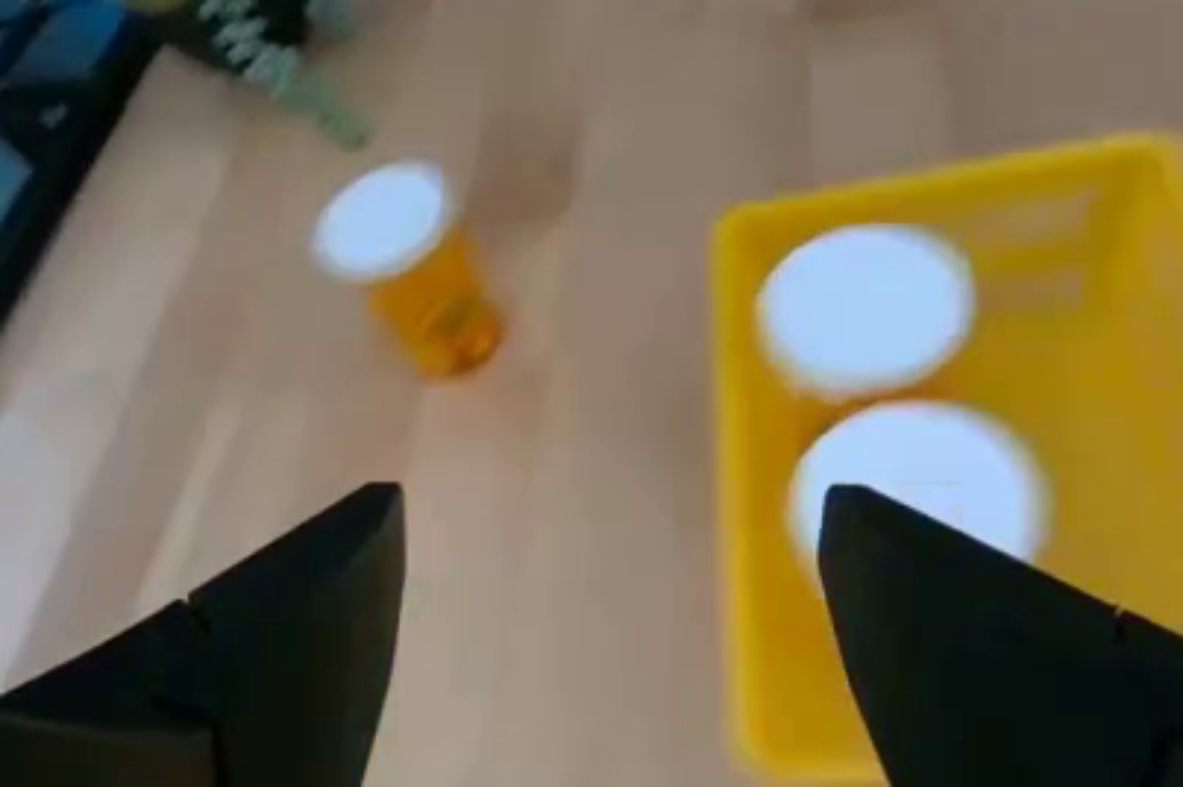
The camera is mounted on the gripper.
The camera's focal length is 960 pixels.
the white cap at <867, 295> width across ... 0.047 metres
